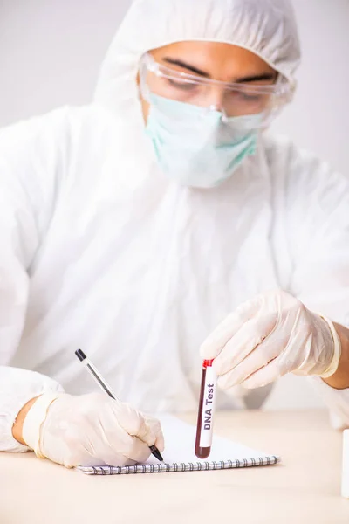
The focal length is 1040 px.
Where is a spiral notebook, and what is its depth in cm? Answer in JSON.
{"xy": [187, 455], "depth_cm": 96.7}
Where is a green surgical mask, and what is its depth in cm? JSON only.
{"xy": [199, 141], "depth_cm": 123.8}
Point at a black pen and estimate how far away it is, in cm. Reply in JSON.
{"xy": [108, 390], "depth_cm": 98.8}
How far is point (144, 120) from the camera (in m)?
1.30
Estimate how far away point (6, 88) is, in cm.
138.9
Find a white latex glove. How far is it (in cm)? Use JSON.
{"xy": [89, 431], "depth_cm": 92.1}
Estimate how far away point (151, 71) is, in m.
1.26
